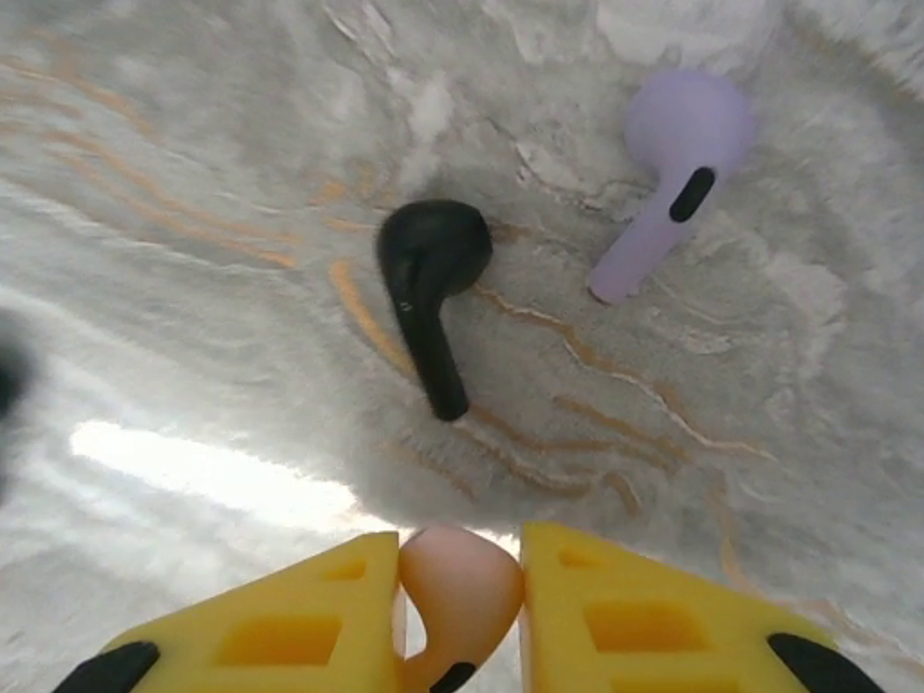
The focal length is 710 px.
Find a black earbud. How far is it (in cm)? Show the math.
Position in the image: (426, 287)
Opposite edges: (434, 199), (434, 412)
Size in the image = 412 − 199 = 213 px
Actual size ≈ 3.1 cm
Distance = focal length × actual size ÷ size in the image = 710 × 3.1 ÷ 213 = 10.3 cm
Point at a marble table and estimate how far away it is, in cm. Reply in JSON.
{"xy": [145, 80], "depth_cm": 10.6}
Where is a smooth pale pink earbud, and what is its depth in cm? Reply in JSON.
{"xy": [457, 572], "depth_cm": 8.3}
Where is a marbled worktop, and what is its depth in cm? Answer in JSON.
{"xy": [199, 80], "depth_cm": 10.5}
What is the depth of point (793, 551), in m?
0.11
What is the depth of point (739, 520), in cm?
10.9
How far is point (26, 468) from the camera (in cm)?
11.9
